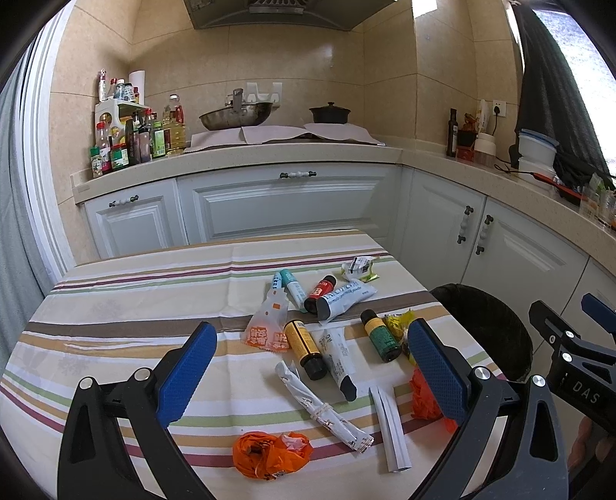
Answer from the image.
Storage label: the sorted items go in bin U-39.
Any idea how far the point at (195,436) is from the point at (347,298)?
About 234 mm

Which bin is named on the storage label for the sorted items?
Bin U-39

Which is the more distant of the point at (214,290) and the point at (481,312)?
The point at (481,312)

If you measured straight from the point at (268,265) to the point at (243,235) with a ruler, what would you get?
About 430 mm

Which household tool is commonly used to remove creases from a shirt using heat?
An iron

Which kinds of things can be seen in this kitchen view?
Striped table covering, wrappers, tubes, small cylinders, bottles, wok, lidded pot, cabinets, curtains

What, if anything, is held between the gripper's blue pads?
The gripper doesn't appear to be holding anything.

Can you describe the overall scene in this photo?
A gripper with blue pads reaches over a table with a striped covering in a kitchen. Crumpled wrappers, tubes and batteries or similar small cylinders are scattered on it. Behind it are pale cabinets and a counter holding bottles, a wok and a dark lidded pot.

